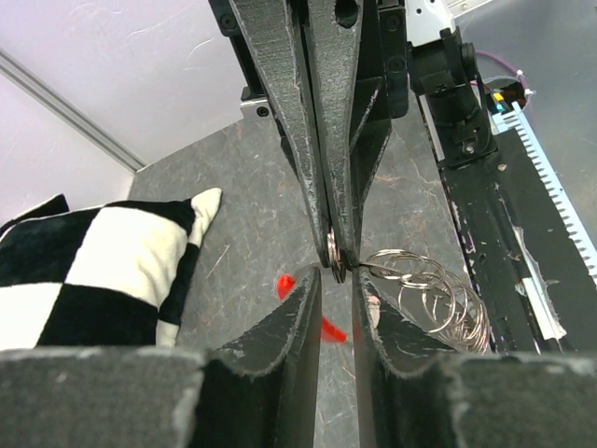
Ranking point (277, 111) and point (69, 45) by distance from the camera, which comes out farther? Reply in plain English.
That would be point (69, 45).

How long would a straight line from point (101, 124) to point (270, 233) be? Measure in centimetres. Reply in plain English.
My estimate is 58.4 cm.

Distance from point (4, 27) to point (88, 82)? Measure in centimetres. Reply in plain English.
My estimate is 15.5 cm.

Report the depth value at point (101, 124). Measure in centimetres. Reply in plain English.
Roughly 99.8 cm from the viewpoint.

